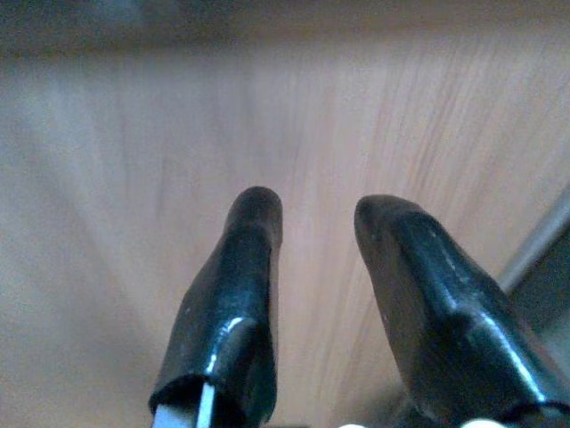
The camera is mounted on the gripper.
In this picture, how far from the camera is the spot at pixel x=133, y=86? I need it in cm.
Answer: 15.2 cm.
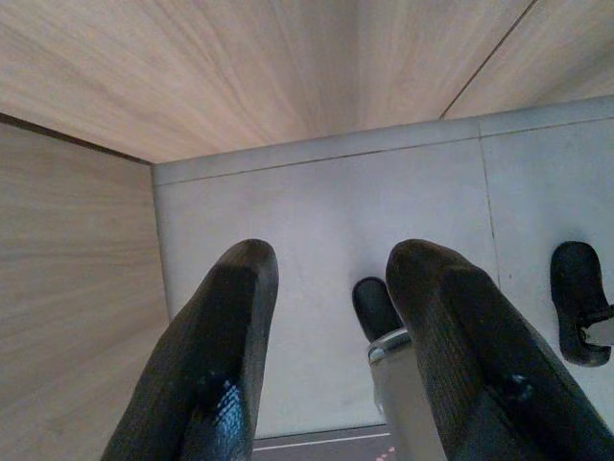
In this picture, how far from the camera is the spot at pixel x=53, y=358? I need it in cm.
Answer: 44.2 cm.
